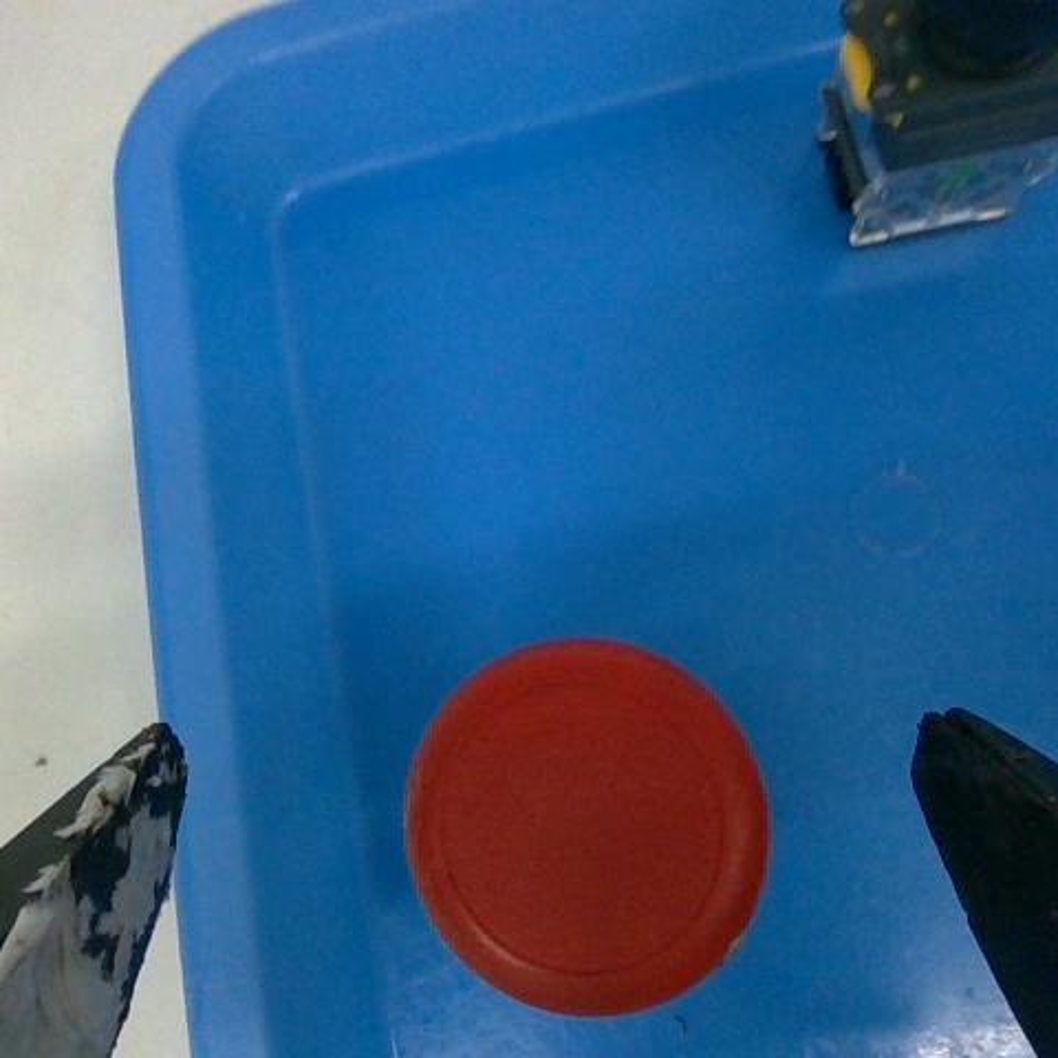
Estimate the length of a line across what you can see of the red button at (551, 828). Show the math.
Real size ≈ 3.7 cm
Edge pixels: (406, 828), (770, 828)
Size in the image = 770 - 406 = 364 px
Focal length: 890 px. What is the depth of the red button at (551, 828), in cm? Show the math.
Distance from the camera = focal length · real size / size in the image = 890 · 3.7 / 364 = 9.0 cm
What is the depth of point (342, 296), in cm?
19.1
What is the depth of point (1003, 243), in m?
0.174
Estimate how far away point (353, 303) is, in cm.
19.0
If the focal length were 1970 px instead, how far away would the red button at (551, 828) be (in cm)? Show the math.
Distance from the camera = focal length · real size / size in the image = 1970 · 3.7 / 364 = 20.0 cm
